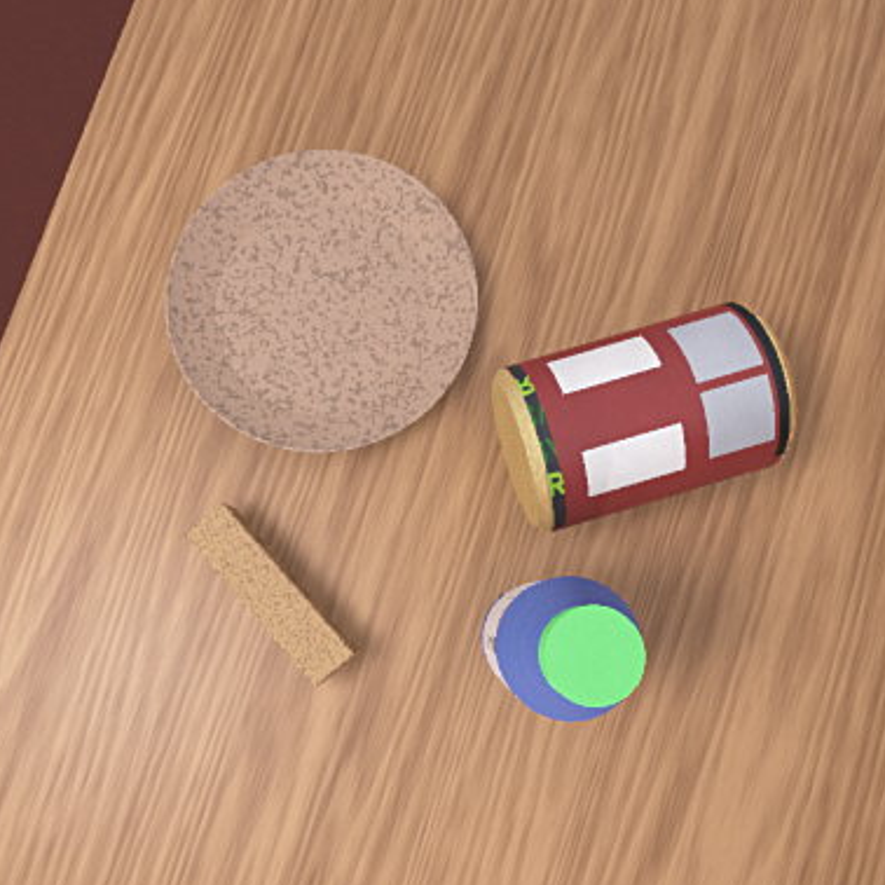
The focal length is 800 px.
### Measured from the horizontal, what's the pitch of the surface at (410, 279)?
0 deg

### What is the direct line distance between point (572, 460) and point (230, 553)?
156 millimeters

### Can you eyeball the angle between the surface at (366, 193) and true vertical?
62 deg

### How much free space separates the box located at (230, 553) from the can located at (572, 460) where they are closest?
97 millimeters

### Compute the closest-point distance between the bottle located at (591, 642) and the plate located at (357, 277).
90 millimeters

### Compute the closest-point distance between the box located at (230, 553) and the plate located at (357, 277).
33 millimeters

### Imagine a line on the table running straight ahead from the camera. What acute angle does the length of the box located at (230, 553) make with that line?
45 deg

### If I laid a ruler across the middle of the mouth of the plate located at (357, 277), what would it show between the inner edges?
146 millimeters

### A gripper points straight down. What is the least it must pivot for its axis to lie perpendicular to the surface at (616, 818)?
0 deg

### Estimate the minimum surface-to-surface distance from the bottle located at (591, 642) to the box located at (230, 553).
58 millimeters

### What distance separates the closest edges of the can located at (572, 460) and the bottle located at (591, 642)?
21 millimeters

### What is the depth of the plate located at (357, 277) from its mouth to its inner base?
12 millimeters

